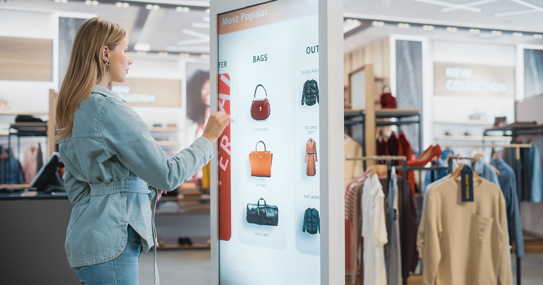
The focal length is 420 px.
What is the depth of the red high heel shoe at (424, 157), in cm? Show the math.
Opposite edges: (408, 166), (439, 145)
True size across the view ≈ 35.1 cm
Size in pixels = √((439 - 408)² + (166 - 145)²) = 37 px
Depth = focal length · true size / size in pixels = 420 · 35.1 / 37 = 398.4 cm
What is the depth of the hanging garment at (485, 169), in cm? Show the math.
Opposite edges: (475, 161), (499, 186)
True size across the view ≈ 33.2 cm
Size in pixels = √((499 - 475)² + (186 - 161)²) = 35 px
Depth = focal length · true size / size in pixels = 420 · 33.2 / 35 = 398.4 cm
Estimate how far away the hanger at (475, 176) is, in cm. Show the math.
Opposite edges: (450, 177), (483, 178)
True size across the view ≈ 26.1 cm
Size in pixels = √((483 - 450)² + (178 - 177)²) = 33 px
Depth = focal length · true size / size in pixels = 420 · 26.1 / 33 = 332.2 cm
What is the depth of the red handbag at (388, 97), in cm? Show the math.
Opposite edges: (386, 85), (386, 108)
True size across the view ≈ 27.7 cm
Size in pixels = 108 - 85 = 23 px
Depth = focal length · true size / size in pixels = 420 · 27.7 / 23 = 505.8 cm
